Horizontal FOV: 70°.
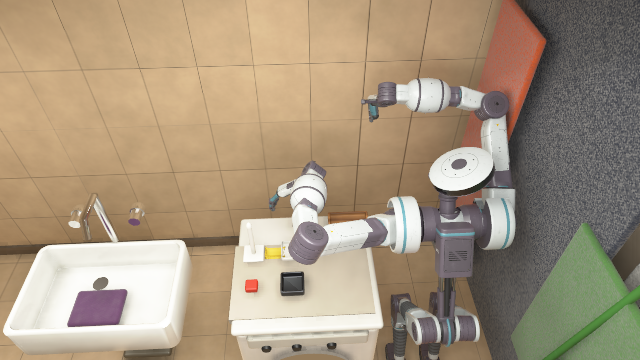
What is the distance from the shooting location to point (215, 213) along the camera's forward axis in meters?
3.07

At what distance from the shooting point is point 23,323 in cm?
207.9

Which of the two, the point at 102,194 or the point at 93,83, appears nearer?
the point at 93,83

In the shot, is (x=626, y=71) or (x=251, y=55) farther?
(x=251, y=55)

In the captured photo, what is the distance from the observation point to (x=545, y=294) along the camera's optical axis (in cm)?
182.4

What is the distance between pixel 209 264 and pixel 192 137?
3.300ft

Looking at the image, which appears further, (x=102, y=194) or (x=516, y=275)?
(x=102, y=194)

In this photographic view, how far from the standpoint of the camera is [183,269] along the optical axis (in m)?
2.23

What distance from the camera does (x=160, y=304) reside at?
2.24 m

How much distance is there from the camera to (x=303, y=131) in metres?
2.61

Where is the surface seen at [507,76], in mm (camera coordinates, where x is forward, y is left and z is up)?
(1907, -775, 428)

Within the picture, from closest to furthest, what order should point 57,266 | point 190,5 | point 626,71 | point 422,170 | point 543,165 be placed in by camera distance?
point 626,71 → point 543,165 → point 190,5 → point 57,266 → point 422,170

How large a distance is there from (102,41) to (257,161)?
1.03 m

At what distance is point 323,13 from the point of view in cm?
211.7

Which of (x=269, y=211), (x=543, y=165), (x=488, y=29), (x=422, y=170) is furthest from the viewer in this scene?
(x=269, y=211)

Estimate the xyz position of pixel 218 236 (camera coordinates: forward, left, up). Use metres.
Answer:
(3.243, 0.714, -0.397)

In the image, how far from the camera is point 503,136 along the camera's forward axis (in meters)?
1.89

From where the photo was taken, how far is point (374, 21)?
2157 millimetres

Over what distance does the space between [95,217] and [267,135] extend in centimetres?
134.8

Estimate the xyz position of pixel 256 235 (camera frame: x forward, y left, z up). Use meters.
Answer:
(2.252, 0.310, -0.271)

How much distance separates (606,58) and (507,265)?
110.2 cm

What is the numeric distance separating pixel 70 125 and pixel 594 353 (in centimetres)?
260.5

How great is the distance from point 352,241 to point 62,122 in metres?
1.79
